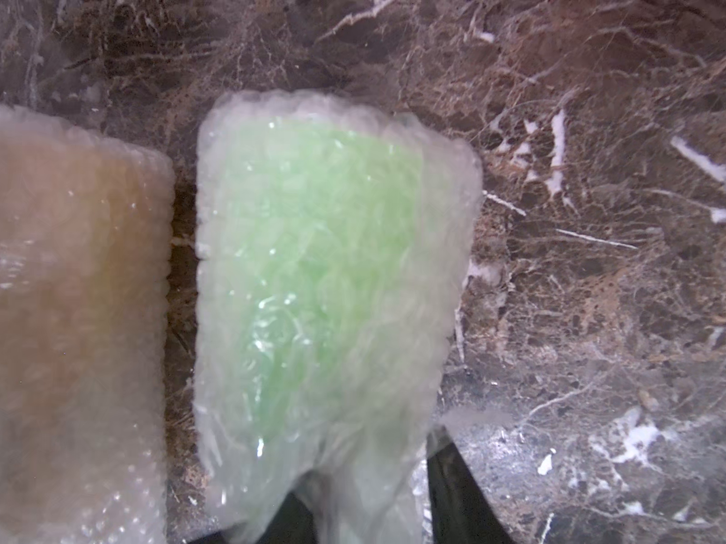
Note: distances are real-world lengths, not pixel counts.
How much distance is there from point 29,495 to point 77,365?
4.2 cm

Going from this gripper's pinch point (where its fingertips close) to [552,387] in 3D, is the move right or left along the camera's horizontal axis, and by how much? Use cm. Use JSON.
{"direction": "right", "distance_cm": 9.2}

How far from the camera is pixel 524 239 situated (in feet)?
0.501

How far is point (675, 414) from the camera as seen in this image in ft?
0.474

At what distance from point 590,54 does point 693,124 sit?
2.33 inches

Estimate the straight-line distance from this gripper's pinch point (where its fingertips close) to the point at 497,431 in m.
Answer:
0.096

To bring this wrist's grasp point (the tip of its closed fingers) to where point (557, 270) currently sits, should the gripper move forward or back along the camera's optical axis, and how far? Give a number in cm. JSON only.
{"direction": "forward", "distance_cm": 5.5}

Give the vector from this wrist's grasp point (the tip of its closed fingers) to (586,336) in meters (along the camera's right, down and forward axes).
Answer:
(0.108, -0.019, 0.054)

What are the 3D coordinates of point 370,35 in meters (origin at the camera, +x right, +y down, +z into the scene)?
(0.004, -0.117, 0.161)

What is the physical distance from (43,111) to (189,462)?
215mm

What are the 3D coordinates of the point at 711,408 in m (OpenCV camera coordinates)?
(0.175, 0.064, 0.142)

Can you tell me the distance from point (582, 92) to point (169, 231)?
22.9cm

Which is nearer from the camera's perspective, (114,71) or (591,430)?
(591,430)

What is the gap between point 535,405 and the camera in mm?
156

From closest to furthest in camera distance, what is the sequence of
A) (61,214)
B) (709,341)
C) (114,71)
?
1. (61,214)
2. (709,341)
3. (114,71)

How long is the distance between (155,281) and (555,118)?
0.716ft

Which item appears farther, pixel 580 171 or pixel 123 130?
pixel 123 130

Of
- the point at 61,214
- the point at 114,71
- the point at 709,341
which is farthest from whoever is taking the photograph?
the point at 114,71

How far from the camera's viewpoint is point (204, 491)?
0.188 meters

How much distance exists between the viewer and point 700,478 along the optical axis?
14.4cm

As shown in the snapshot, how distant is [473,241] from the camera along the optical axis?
0.157 meters

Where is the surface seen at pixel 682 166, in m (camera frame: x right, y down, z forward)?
(0.157, -0.049, 0.139)

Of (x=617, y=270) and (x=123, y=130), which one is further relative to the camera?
(x=123, y=130)

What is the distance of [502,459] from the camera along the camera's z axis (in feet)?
0.525

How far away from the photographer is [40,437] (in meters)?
0.120

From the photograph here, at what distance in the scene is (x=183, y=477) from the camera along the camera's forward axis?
190 millimetres

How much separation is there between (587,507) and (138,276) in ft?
0.823
